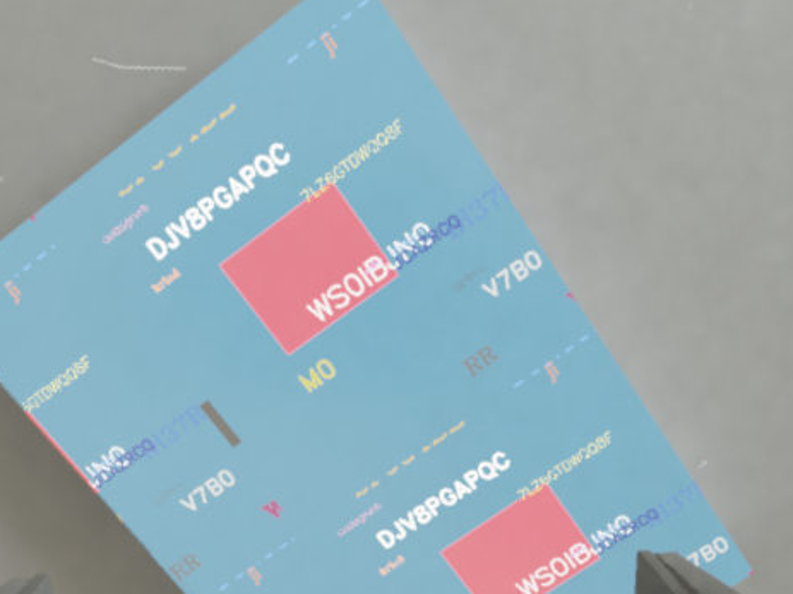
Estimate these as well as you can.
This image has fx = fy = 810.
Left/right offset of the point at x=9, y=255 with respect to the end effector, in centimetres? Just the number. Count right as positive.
-8.2

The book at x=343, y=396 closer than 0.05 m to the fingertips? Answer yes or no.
no

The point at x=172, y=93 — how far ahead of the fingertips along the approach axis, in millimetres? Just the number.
108

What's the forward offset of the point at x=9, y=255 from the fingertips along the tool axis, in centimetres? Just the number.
8.6

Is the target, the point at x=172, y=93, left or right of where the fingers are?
left

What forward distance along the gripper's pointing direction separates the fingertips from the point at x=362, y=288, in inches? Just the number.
3.4

